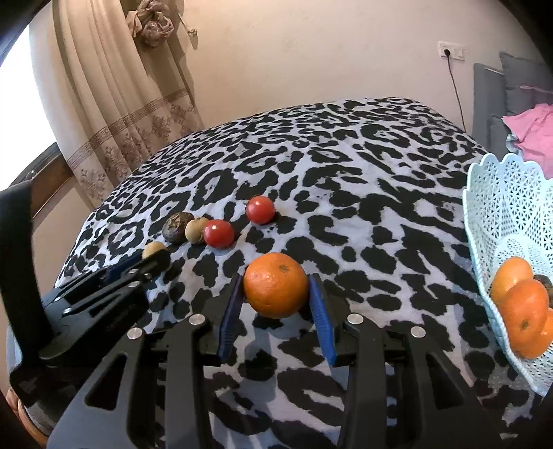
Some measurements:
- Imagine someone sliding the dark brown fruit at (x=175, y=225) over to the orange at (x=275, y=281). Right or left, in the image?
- Right
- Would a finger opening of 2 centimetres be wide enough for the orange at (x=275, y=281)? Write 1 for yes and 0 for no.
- 0
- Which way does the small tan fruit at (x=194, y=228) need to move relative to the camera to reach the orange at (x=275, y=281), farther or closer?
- Closer
